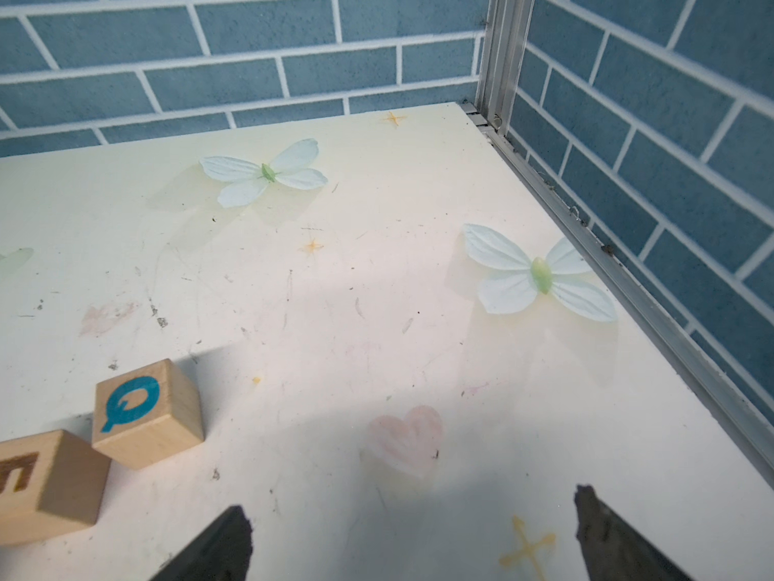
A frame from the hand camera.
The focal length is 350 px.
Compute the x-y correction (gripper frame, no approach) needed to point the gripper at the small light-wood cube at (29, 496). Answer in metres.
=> left 0.136; down 0.021
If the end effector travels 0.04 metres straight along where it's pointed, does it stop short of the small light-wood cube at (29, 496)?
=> Nope.
